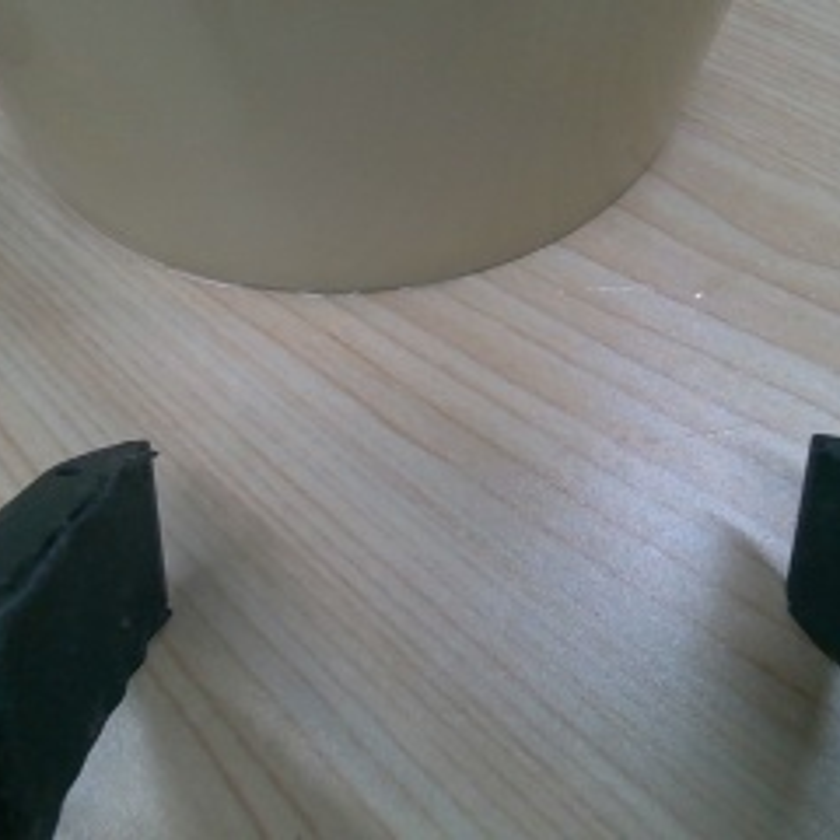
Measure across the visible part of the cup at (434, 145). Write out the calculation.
Real size ≈ 10.4 cm
Edge pixels: (26, 145), (659, 145)
Size in pixels = 659 − 26 = 633 px
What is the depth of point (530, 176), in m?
0.11
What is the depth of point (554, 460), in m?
0.11
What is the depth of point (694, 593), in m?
0.10
